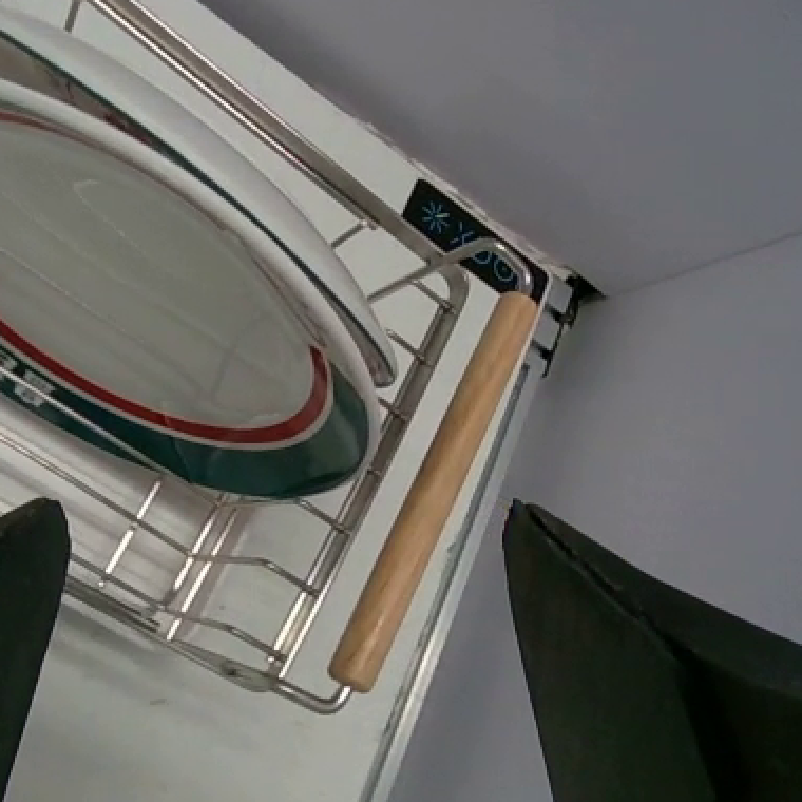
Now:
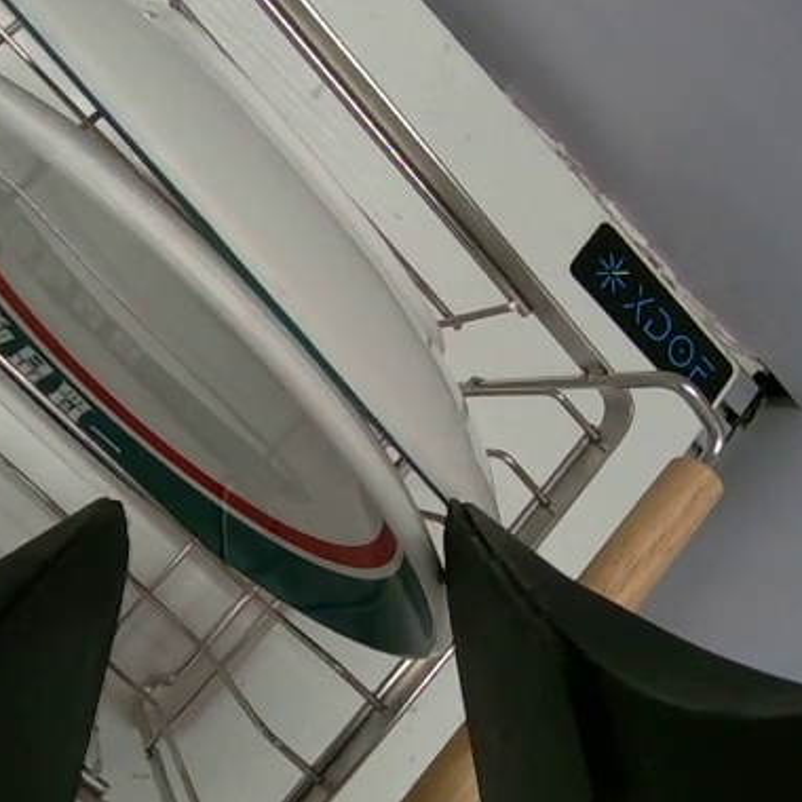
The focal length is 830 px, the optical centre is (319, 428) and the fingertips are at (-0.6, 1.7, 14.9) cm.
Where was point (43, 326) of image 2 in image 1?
[6, 325]
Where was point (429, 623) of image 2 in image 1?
[365, 433]
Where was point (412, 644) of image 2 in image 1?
[349, 458]
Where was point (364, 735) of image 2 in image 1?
[333, 551]
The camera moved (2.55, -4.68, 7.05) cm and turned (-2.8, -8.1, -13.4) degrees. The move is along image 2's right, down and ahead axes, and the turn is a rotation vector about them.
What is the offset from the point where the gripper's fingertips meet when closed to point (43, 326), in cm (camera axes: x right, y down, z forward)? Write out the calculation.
In image 1: (6, 325)
Lens distortion: small
With the camera's turn undone = (6, 325) rotated by (2.8, 8.1, 13.4) degrees = (166, 234)
Disparity in x = 166 - 43 = 123 px
Pixels from centre = 166 - 319 = -153 px
Depth = (focal length × move right - pixels from centre × move ahead) / disparity = (830 × 2.55 - (-153) × 7.05) / 123 = (2116.5 - (-1078.65)) / 123 = 3195.15 / 123 = 26.0 cm
Right of the camera = (x - centre x) × depth / focal length = (43 - 319) × 26.0 / 830 = -8.6 cm
Down from the camera = (y - centre y) × depth / focal length = (326 - 428) × 26.0 / 830 = -3.2 cm
From the fingertips = (right, down, depth) - fingertips = (-8.6, -3.2, 26.0) - (-0.6, 1.7, 14.9) = (-8.0, -4.9, 11.1) cm
Between the fingers? no
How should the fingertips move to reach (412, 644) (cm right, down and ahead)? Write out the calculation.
In image 1: (349, 458)
Lens distortion: small
With the camera's turn undone = (349, 458) rotated by (2.8, 8.1, 13.4) degrees = (464, 438)
Disparity in y = 438 - 644 = -206 px
Pixels from centre = 438 - 428 = 10 px
Depth = (focal length × move down - pixels from centre × move ahead) / disparity = (830 × (-4.68) - 10 × 7.05) / (-206) = (-3884.4 - 70.5) / (-206) = -3954.9 / (-206) = 19.2 cm
Right of the camera = (x - centre x) × depth / focal length = (412 - 319) × 19.2 / 830 = 2.2 cm
Down from the camera = (y - centre y) × depth / focal length = (644 - 428) × 19.2 / 830 = 5.0 cm
From the fingertips = (right, down, depth) - fingertips = (2.2, 5.0, 19.2) - (-0.6, 1.7, 14.9) = (2.8, 3.3, 4.3) cm
Between the fingers? no
